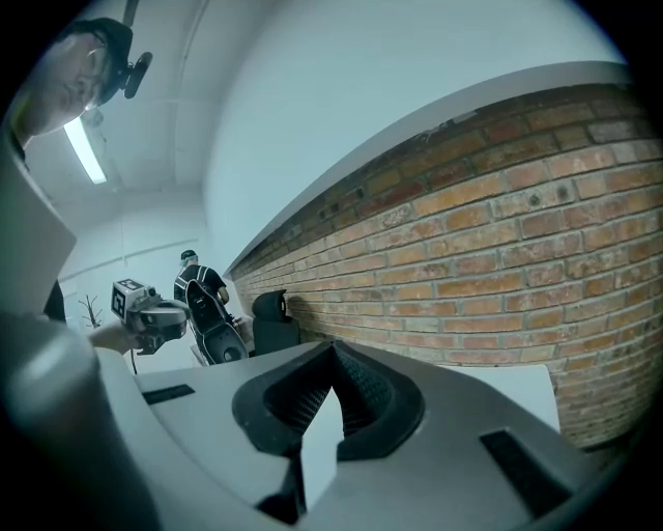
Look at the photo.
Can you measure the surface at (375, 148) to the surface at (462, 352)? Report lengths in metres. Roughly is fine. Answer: I get 0.63 metres.
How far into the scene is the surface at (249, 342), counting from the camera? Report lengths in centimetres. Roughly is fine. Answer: The camera is 176 centimetres from the surface at (249, 342).
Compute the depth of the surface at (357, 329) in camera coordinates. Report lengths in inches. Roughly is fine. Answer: Estimated at 26 inches.
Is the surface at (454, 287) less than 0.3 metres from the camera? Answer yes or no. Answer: no
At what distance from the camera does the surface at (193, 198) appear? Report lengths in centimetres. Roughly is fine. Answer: The surface at (193, 198) sits about 209 centimetres away.
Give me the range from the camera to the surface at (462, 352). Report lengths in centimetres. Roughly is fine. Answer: About 37 centimetres.
